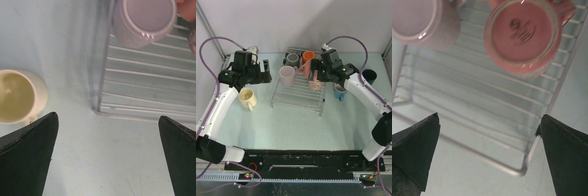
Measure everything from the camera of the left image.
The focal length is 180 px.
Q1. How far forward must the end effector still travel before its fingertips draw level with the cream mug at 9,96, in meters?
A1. Estimated 0.154 meters.

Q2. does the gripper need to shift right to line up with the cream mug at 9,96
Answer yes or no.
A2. No

